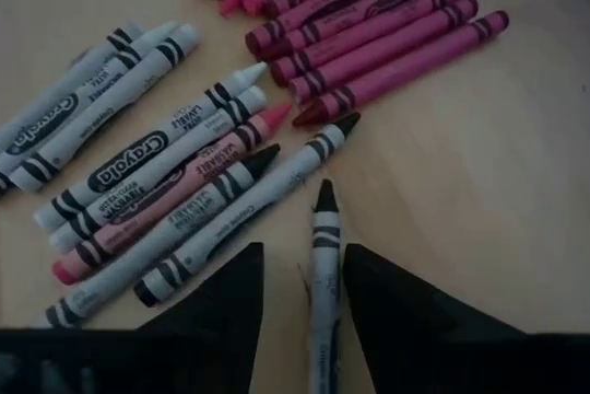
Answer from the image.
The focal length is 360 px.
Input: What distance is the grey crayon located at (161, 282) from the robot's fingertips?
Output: 4.5 cm
